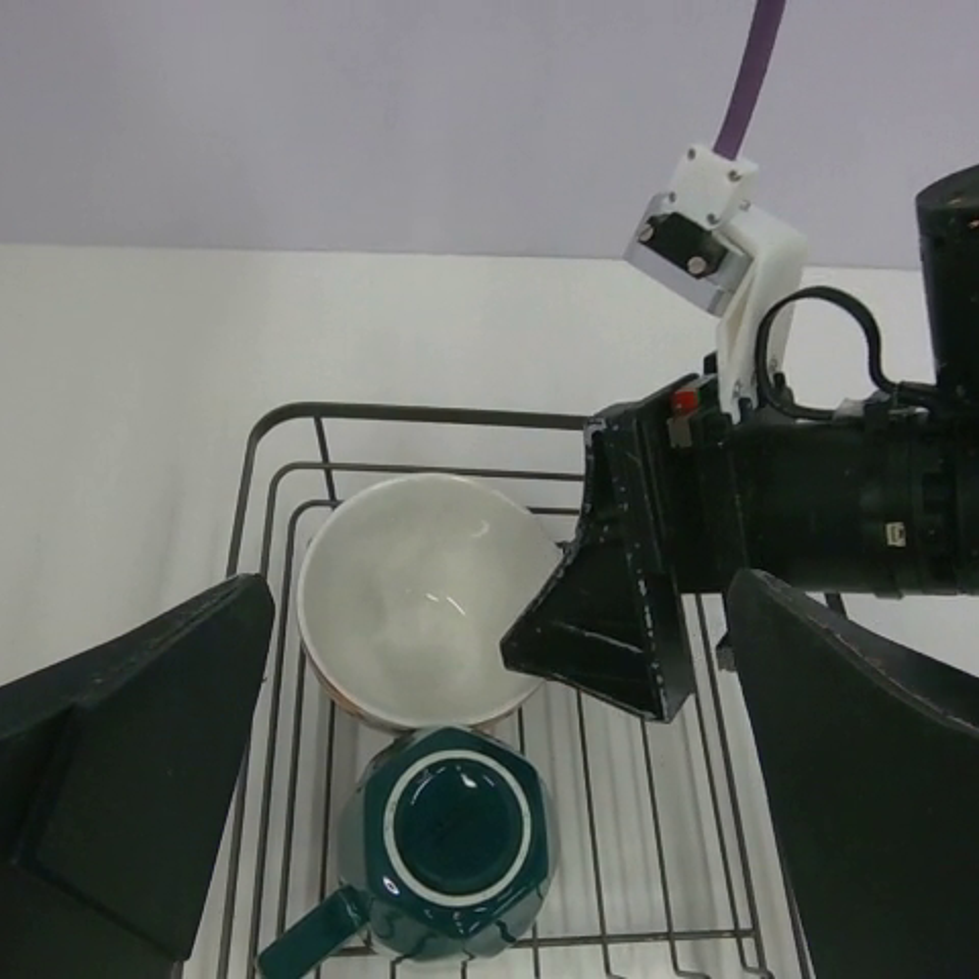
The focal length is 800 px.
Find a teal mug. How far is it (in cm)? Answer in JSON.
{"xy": [447, 847], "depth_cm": 24.7}
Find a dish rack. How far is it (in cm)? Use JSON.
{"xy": [665, 892], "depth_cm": 36.8}
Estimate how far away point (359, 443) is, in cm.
47.9
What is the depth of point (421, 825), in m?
0.249
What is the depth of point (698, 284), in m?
0.244
